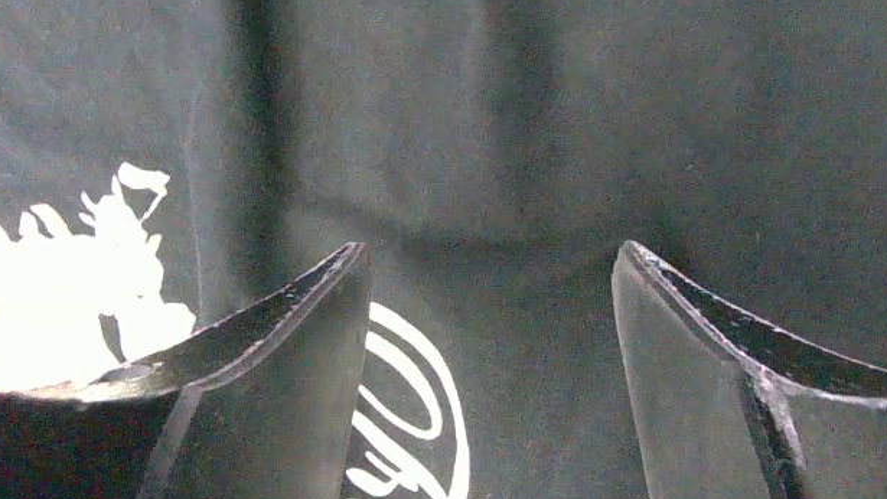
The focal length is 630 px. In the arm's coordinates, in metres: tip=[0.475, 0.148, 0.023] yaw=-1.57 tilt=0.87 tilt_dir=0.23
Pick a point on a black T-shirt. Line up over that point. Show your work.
Black T-shirt: at (491, 55)
Spot straight below the gripper: (506, 246)
Offset right in the image ≈ -0.004 m
Offset up in the image ≈ 0.050 m
Image right, in the arm's axes = (cos(yaw), sin(yaw)) = (cos(-1.57), sin(-1.57)) = (0.001, -1.000)
Image up, in the arm's axes = (-sin(yaw), cos(yaw)) = (1.000, 0.001)
Move = offset right × image right + offset up × image up = -0.004 × (0.001, -1.000) + 0.050 × (1.000, 0.001) = (0.050, 0.004) m
Goal = tip + move = (0.475, 0.148) + (0.050, 0.004) = (0.525, 0.152) m
Distance to move = √(0.050² + 0.004²) = 0.050 m
Lined up before moving (within 0.02 m)? 0.050 ≥ 0.02, so no
